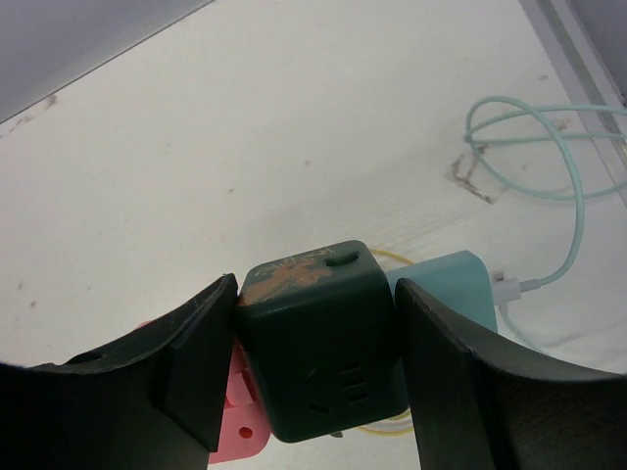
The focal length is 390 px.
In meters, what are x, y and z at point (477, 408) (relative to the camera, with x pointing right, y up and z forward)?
(0.029, -0.031, 0.071)

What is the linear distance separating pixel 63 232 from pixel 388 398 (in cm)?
39.1

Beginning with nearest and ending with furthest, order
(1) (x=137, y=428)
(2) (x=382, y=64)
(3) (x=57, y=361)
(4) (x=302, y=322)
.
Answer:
1. (1) (x=137, y=428)
2. (4) (x=302, y=322)
3. (2) (x=382, y=64)
4. (3) (x=57, y=361)

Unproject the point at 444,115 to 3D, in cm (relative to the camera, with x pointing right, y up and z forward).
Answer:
(10.0, 10.3, 31.3)

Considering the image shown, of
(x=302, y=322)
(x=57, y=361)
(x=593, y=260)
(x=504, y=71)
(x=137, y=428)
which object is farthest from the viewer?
(x=57, y=361)

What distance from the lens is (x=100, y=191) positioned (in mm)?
385

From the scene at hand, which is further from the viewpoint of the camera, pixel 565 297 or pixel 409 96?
pixel 409 96

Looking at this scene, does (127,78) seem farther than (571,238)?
Yes

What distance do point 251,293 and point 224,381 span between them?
3.1 centimetres

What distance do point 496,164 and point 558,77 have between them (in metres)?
0.08

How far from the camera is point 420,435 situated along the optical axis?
0.369ft

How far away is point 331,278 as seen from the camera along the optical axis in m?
0.13

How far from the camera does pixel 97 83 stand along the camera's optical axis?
0.40 meters

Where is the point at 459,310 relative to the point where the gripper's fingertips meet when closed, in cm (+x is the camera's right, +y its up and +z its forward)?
(5.7, -1.0, 0.4)

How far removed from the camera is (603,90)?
29.4 centimetres

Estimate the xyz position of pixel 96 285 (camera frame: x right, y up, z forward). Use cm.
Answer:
(-22.3, -4.4, 37.8)

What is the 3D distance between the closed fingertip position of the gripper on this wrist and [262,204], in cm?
20.7

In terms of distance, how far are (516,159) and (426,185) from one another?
71mm

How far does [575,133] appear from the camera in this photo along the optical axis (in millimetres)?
289

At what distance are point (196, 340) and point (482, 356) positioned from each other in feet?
0.22

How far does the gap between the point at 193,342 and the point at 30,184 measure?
0.43 m

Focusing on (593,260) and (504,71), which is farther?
(504,71)

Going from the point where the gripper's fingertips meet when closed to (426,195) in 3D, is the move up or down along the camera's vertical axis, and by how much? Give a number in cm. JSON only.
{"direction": "up", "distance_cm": 5.5}

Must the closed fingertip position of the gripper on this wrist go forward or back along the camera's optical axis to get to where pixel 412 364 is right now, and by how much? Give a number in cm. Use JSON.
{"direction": "back", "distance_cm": 2.9}

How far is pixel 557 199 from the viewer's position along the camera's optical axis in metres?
0.29

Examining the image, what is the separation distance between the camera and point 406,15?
1.070 feet

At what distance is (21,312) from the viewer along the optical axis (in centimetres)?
39.8
